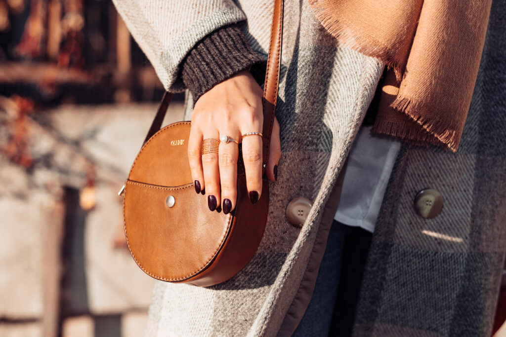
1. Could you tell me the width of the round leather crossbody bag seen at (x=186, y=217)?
Around 185 mm.
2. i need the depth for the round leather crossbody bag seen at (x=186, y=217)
Around 531 mm.
